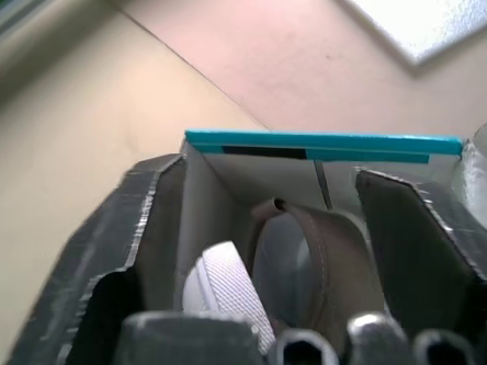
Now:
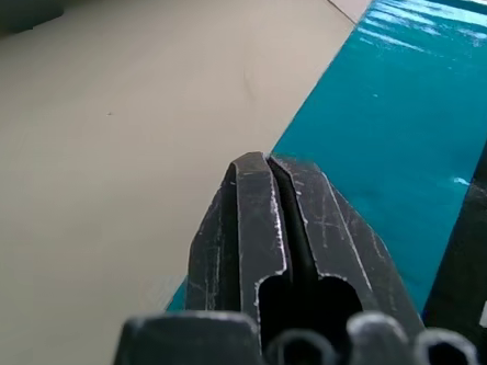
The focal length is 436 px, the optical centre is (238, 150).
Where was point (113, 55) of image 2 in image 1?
[35, 143]
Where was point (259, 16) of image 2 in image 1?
[133, 82]
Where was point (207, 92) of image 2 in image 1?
[106, 157]
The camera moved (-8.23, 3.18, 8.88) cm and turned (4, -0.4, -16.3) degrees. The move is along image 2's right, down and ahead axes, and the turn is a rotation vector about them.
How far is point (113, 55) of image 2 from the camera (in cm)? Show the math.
Same point in image 1: (35, 143)
Lens distortion: small
Corrected for the turn = (35, 143) rotated by (-4, 0.4, 16.3) degrees = (45, 117)
Disparity in x = 45 - 113 = -68 px
Pixels from centre = 45 - 238 = -193 px
Depth = (focal length * move right - pixels from centre * move ahead) / disparity = (436 * (-8.23) - (-193) * 8.88) / (-68) = (-3588.28 - (-1713.84)) / (-68) = -1874.44 / (-68) = 27.6 cm
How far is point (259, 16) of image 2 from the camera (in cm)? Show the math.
Same point in image 1: (133, 82)
Lens distortion: small
Corrected for the turn = (133, 82) rotated by (-4, 0.4, 16.3) degrees = (156, 87)
Disparity in x = 156 - 259 = -103 px
Pixels from centre = 156 - 238 = -82 px
Depth = (focal length * move right - pixels from centre * move ahead) / disparity = (436 * (-8.23) - (-82) * 8.88) / (-103) = (-3588.28 - (-728.16)) / (-103) = -2860.12 / (-103) = 27.8 cm
